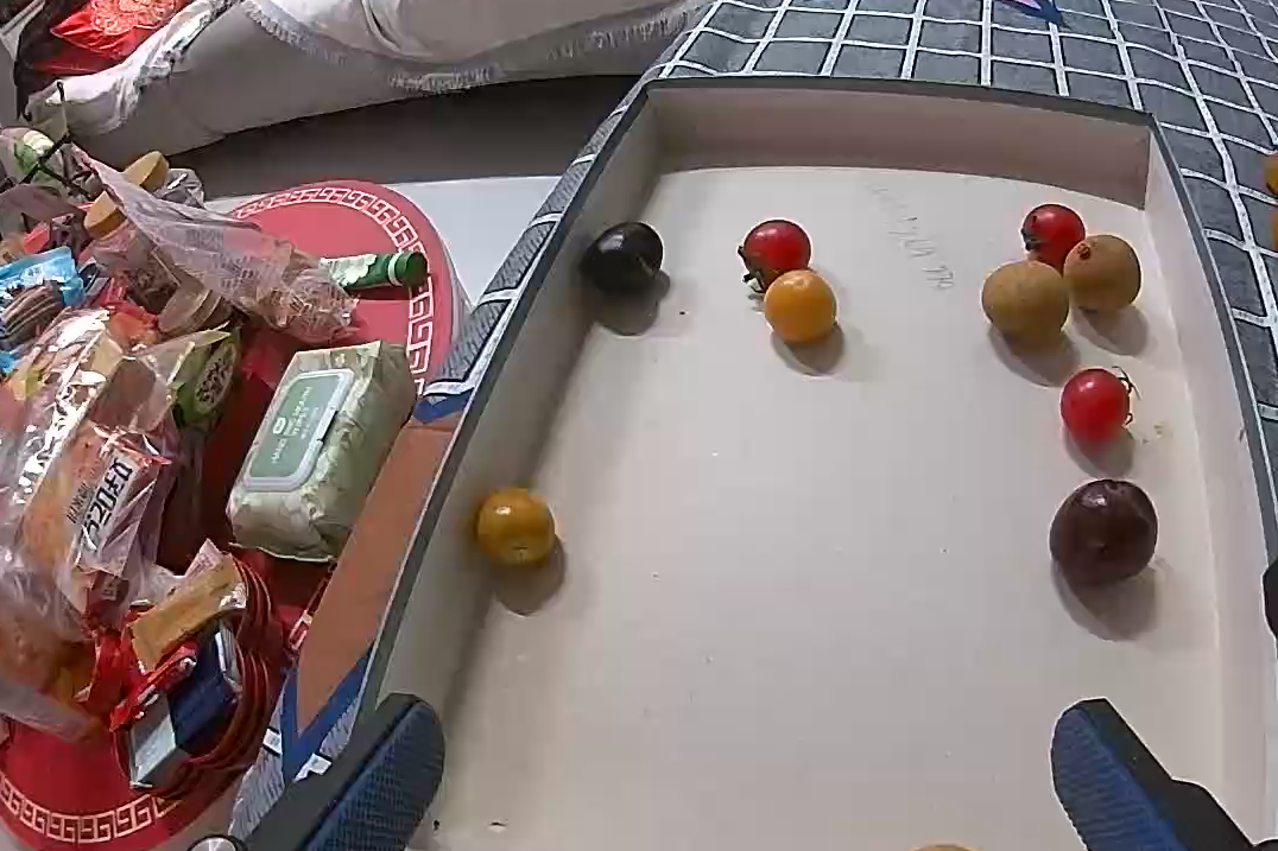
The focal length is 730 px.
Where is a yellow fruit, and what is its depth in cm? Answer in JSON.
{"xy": [798, 303], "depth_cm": 21.1}
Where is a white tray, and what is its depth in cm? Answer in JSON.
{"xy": [798, 652], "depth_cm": 17.6}
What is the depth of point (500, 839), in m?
0.159
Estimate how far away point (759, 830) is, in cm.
15.5
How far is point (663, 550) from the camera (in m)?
0.194
